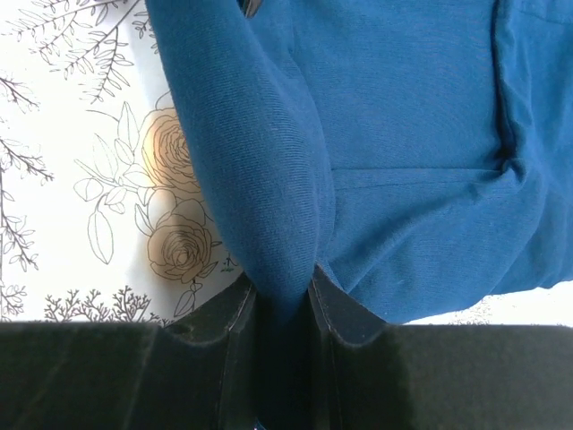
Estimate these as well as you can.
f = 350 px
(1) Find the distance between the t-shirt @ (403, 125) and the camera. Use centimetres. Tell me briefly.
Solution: The photo places the t-shirt @ (403, 125) at a depth of 18.7cm.
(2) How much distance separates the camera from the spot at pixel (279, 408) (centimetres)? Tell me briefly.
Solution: The spot at pixel (279, 408) sits 10.4cm from the camera.
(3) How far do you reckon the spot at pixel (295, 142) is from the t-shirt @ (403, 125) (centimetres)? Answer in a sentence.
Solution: Taking depth into account, the spot at pixel (295, 142) and the t-shirt @ (403, 125) are 10.5cm apart.
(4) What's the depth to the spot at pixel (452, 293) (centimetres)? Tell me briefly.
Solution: The spot at pixel (452, 293) is at a depth of 18.3cm.
